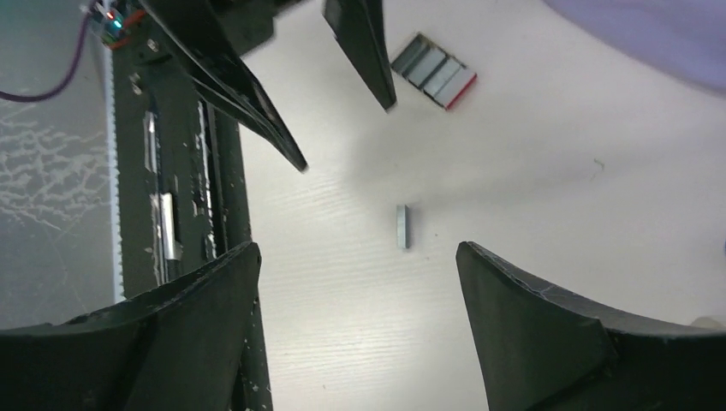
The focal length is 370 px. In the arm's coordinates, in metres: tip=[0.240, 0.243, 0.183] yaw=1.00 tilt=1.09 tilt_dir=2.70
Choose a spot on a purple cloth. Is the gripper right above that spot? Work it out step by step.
Purple cloth: pixel (669, 32)
Where the gripper would land: (409, 262)
Offset right in the picture ≈ 0.196 m
Offset up in the picture ≈ 0.161 m
Picture right, in the arm's axes = (cos(yaw), sin(yaw)) = (cos(1.00), sin(1.00)) = (0.540, 0.841)
Picture up, in the arm's axes = (-sin(yaw), cos(yaw)) = (-0.841, 0.540)
Move = offset right · picture right + offset up · picture up = 0.196 · (0.540, 0.841) + 0.161 · (-0.841, 0.540) = (-0.030, 0.252) m
Target = tip + move = (0.240, 0.243) + (-0.030, 0.252) = (0.210, 0.495) m
Distance to move = √((-0.030)² + 0.252²) = 0.254 m
Lined up (within 0.02 m)? 0.254 ≥ 0.02, so no
